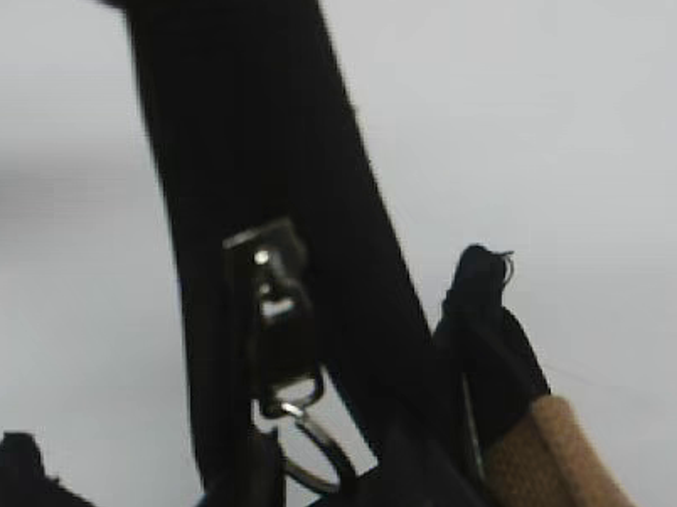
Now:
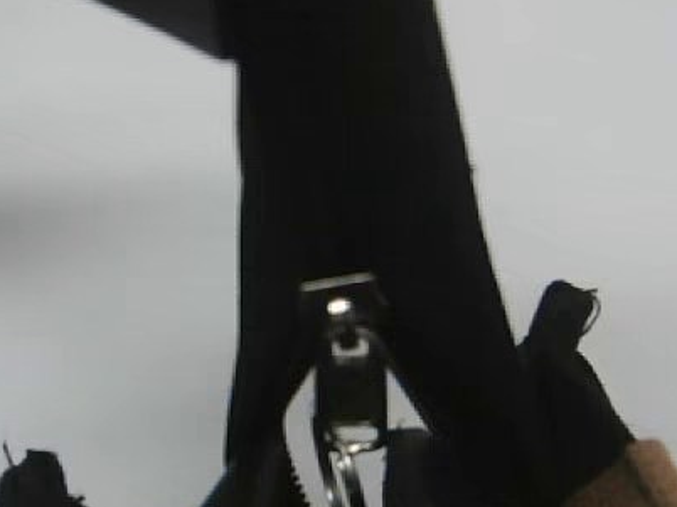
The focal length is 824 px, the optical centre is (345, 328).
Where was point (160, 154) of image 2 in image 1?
[137, 132]
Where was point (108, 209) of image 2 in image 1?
[85, 186]
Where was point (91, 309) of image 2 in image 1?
[66, 281]
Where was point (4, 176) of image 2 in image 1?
out of view
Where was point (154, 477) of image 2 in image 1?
[122, 441]
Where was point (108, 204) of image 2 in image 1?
[85, 181]
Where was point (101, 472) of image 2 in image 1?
[73, 436]
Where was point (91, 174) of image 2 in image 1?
[69, 151]
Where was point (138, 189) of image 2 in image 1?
[115, 166]
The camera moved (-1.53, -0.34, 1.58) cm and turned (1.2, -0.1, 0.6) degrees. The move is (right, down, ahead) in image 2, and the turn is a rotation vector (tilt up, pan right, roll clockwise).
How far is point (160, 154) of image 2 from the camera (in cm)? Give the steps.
Match in image 1: (137, 132)
Lens distortion: small
Without the rotation = (137, 132) rotated by (-1.2, 0.1, -0.6) degrees = (138, 152)
Shift in x = 138 - 160 = -22 px
Pixels from centre = 138 - 345 = -207 px
Depth = (focal length × move right - pixels from centre × move ahead) / shift = (824 × (-1.53) - (-207) × 1.58) / (-22) = (-1260.72 - (-327.06)) / (-22) = -933.66 / (-22) = 42.4 cm
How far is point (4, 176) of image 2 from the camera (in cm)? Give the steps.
Match in image 1: out of view, so can't triangulate
Depth ≈ 41.1 cm
